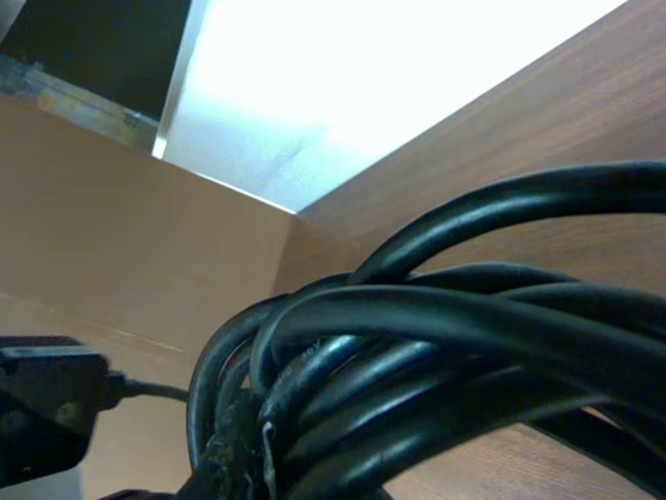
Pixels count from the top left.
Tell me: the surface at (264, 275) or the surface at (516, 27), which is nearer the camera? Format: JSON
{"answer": "surface at (516, 27)"}
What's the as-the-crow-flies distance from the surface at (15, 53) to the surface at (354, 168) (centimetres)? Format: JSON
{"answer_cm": 82.4}
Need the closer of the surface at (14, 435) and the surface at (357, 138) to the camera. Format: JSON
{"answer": "surface at (14, 435)"}
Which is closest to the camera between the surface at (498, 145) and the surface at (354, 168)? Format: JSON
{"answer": "surface at (498, 145)"}
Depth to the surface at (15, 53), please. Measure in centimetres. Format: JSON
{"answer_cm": 96.0}
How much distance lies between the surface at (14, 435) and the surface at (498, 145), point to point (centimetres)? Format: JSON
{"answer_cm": 53.4}
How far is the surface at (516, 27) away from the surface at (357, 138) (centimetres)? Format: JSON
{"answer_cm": 31.6}
